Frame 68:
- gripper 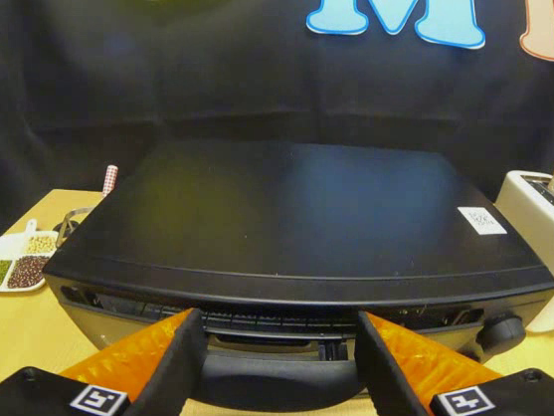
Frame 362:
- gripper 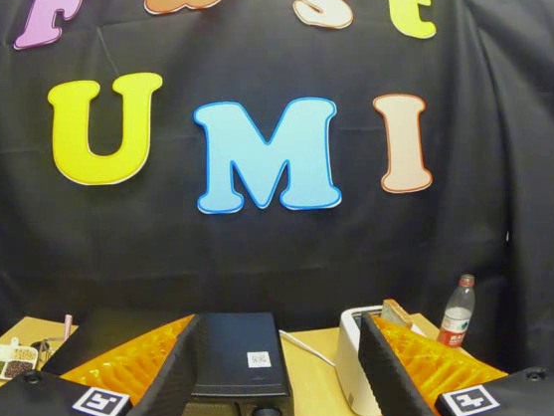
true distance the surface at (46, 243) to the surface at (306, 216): 0.686 metres.
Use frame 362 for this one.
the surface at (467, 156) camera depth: 0.779 metres.
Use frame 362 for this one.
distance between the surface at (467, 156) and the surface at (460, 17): 0.547 metres.
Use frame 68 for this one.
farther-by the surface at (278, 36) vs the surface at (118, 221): 0.261 metres.
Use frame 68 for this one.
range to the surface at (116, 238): 0.176 metres.
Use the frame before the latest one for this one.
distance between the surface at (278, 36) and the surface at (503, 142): 0.523 metres.
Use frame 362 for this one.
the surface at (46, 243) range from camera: 0.671 metres.
